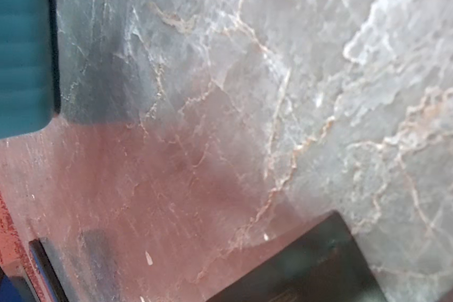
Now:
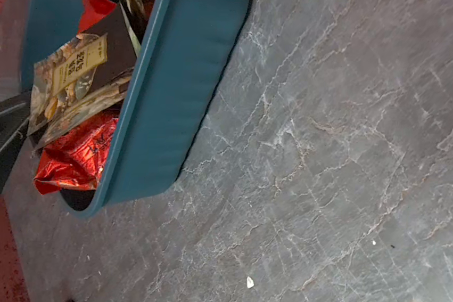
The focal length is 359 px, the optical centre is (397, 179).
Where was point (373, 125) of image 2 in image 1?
[235, 10]
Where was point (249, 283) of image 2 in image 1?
[149, 260]
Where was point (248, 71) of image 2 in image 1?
out of view
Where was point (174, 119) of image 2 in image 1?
out of view
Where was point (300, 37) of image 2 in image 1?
out of view
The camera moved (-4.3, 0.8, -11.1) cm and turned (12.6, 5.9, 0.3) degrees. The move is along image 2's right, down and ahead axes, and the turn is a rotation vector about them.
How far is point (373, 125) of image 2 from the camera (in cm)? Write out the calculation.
Same point in image 1: (235, 10)
Lens distortion: small, but non-square pixels can throw off triangulation
Depth by eye ≈ 21.6 cm
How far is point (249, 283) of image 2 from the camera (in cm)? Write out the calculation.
Same point in image 1: (149, 260)
Lens distortion: small, but non-square pixels can throw off triangulation
Depth by eye ≈ 28.5 cm
